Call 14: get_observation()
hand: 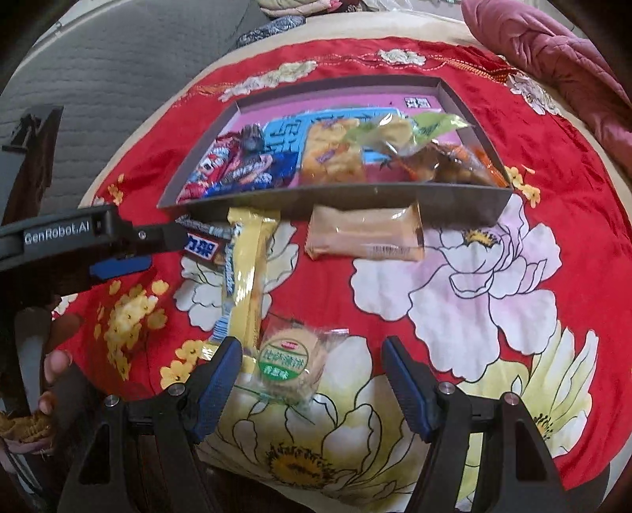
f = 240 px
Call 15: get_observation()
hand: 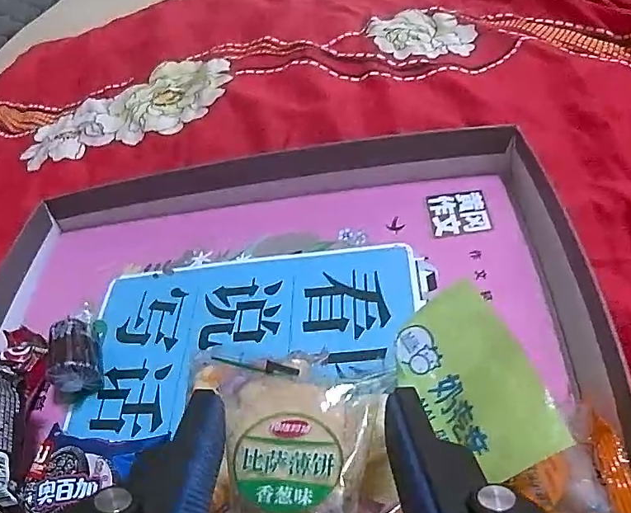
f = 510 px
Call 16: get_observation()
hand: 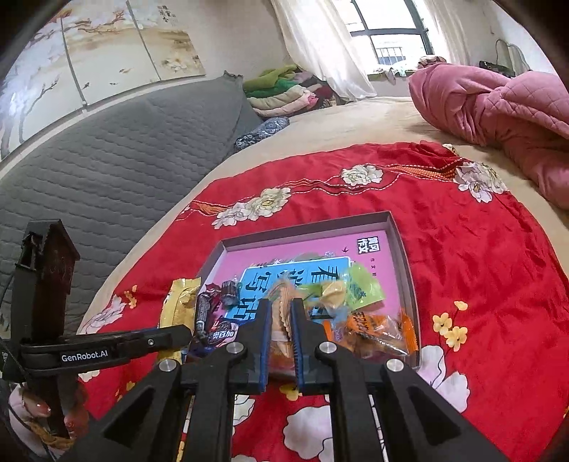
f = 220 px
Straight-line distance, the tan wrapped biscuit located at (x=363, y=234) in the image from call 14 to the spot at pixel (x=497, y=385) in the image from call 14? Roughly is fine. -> about 12 centimetres
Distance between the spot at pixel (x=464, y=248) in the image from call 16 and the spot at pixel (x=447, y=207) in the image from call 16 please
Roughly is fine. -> about 10 centimetres
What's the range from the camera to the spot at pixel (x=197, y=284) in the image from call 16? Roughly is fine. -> about 19 centimetres
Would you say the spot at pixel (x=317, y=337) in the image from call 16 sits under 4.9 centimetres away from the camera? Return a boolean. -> false
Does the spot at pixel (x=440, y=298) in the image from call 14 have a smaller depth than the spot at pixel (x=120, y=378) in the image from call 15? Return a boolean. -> true
